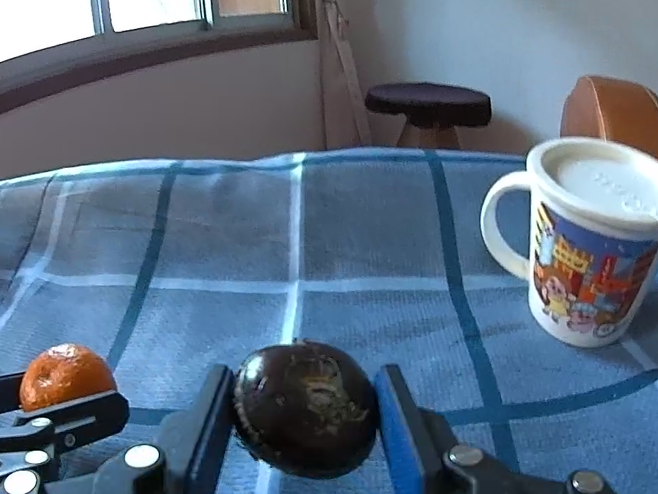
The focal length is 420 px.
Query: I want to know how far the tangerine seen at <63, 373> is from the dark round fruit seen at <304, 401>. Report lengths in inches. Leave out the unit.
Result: 4.4
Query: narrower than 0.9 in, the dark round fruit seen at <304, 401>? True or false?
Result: False.
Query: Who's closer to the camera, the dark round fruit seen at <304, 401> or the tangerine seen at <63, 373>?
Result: dark round fruit
